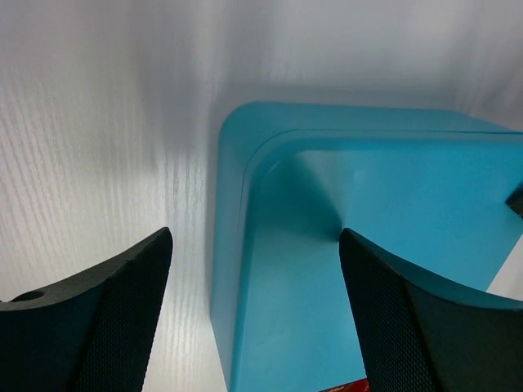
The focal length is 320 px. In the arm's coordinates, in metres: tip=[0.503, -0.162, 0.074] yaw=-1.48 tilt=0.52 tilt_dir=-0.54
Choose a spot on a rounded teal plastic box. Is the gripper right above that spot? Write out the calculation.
Rounded teal plastic box: pixel (392, 212)
Spot straight below the gripper: (255, 237)
Offset right in the image ≈ 0.066 m
Offset up in the image ≈ 0.007 m
Image right, in the arm's axes = (cos(yaw), sin(yaw)) = (cos(-1.48), sin(-1.48)) = (0.091, -0.996)
Image up, in the arm's axes = (-sin(yaw), cos(yaw)) = (0.996, 0.091)
Move = offset right · image right + offset up · image up = 0.066 · (0.091, -0.996) + 0.007 · (0.996, 0.091) = (0.013, -0.065) m
Goal = tip + move = (0.503, -0.162) + (0.013, -0.065) = (0.516, -0.227) m
Distance to move = √(0.013² + (-0.065)²) = 0.066 m
Lined up (within 0.02 m)? 0.066 ≥ 0.02, so no
